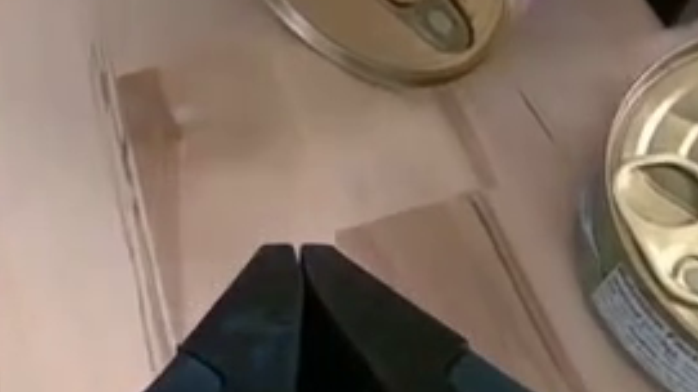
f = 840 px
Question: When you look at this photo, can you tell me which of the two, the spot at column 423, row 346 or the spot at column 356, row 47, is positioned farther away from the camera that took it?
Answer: spot at column 356, row 47

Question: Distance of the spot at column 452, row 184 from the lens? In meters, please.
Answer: 0.219

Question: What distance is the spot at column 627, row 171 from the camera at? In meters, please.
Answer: 0.187

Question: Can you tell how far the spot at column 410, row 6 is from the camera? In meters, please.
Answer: 0.197

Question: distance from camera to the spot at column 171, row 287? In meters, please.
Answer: 0.205

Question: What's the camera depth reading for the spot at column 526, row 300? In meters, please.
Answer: 0.206

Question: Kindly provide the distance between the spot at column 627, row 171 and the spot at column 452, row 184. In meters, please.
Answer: 0.046

